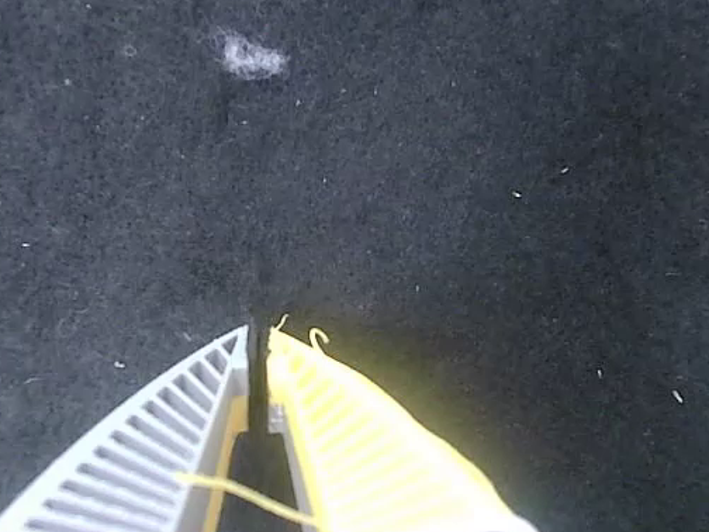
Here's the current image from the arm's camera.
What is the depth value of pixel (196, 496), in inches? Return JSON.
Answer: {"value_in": 3.5}
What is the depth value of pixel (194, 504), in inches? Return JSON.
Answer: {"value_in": 3.5}
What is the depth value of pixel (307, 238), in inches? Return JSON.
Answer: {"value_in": 5.4}
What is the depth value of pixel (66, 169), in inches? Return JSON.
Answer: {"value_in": 5.2}
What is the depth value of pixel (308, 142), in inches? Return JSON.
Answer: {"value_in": 5.4}
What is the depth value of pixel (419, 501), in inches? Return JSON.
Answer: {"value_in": 3.3}
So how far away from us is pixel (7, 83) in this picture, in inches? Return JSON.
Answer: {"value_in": 5.1}
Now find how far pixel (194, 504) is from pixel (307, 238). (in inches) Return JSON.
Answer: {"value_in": 2.5}
